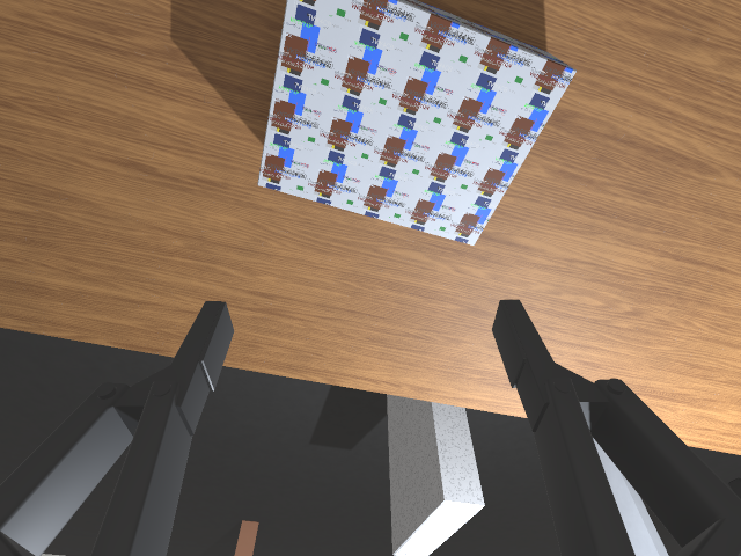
The box at (404, 112) — depth, in centimetres? No need to be exact. Answer in JSON.
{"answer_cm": 35}

How far does the arm still need to advance before the fingertips are even with the spot at pixel (342, 137), in centimetres? No need to be exact. Answer in JSON.
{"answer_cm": 26}

Gripper pointing at the box at (404, 112) with under 2.2 centimeters of offset from its axis? Answer in JSON.
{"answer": false}

